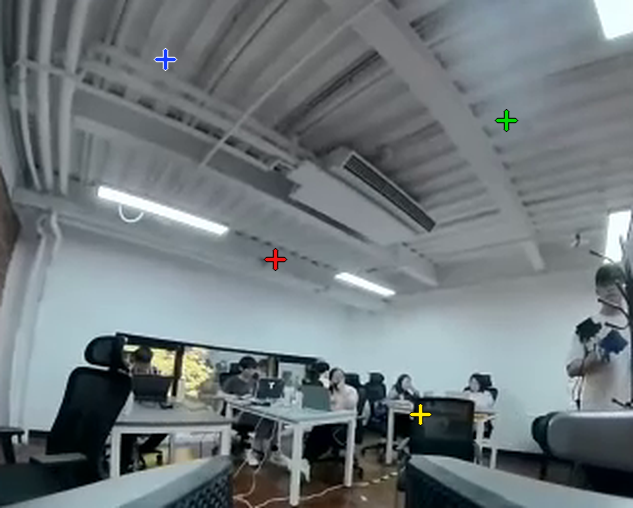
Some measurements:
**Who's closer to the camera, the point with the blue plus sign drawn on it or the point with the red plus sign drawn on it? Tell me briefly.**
The point with the blue plus sign drawn on it sits closer.

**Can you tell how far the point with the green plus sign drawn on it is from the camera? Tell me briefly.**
The depth is 6.5 feet.

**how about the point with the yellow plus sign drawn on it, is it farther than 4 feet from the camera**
Yes

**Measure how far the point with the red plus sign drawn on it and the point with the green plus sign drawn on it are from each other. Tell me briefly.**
Just about 10.6 feet.

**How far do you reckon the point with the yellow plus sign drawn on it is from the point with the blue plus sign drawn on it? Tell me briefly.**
I get 10.2 feet.

